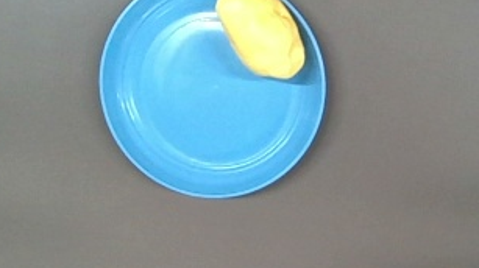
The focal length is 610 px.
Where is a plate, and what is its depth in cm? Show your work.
Location: (211, 130)
Endpoints: (100, 84), (325, 84)
Span in pixels = 325 - 100 = 225 px
Physical span ≈ 20.1 cm
Depth = focal length × physical span / span in pixels = 610 × 20.1 / 225 = 54.5 cm
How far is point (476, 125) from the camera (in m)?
0.551
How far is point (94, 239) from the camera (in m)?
0.590
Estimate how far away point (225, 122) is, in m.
0.556
